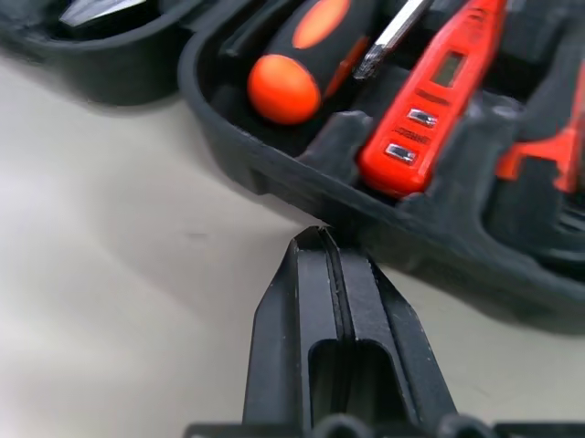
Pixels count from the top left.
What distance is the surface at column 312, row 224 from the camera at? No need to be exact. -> Approximately 11 centimeters.
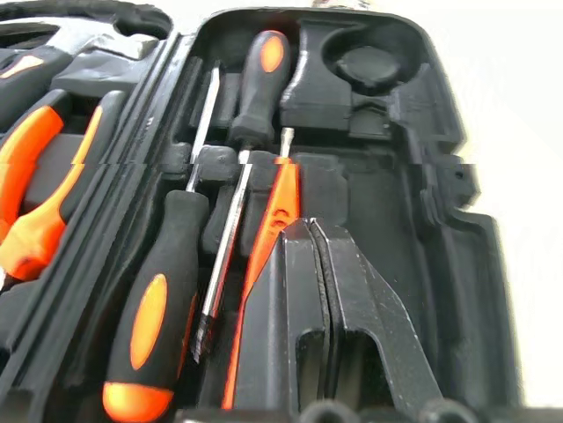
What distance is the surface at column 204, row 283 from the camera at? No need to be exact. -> Approximately 14 centimeters.
